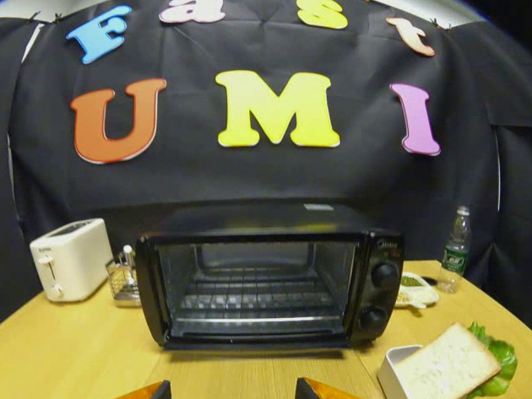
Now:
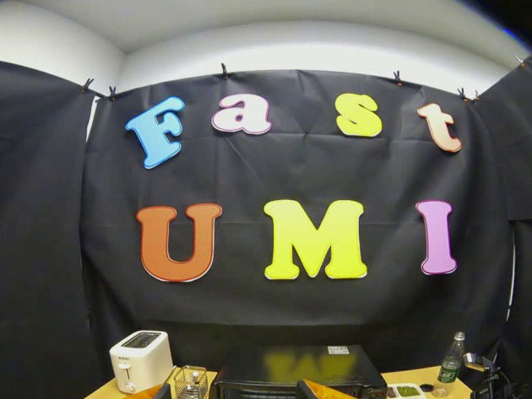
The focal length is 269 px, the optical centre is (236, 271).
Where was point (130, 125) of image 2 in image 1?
[71, 34]
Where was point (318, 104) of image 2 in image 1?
[278, 1]
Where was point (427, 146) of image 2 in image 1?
[398, 44]
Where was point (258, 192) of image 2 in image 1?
[209, 65]
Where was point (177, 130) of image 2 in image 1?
[121, 28]
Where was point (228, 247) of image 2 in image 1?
[173, 117]
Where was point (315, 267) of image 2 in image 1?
[278, 133]
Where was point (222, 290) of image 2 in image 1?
[169, 165]
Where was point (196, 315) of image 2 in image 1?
[139, 196]
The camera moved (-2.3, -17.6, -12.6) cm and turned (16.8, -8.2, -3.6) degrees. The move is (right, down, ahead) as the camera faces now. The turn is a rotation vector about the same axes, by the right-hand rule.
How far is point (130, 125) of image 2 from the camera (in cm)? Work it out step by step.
Match in image 1: (71, 34)
Lens distortion: too large to triangulate
Estimated depth ~ 83.3 cm
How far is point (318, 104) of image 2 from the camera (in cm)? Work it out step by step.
Match in image 1: (278, 1)
Lens distortion: too large to triangulate
Estimated depth ~ 75.3 cm
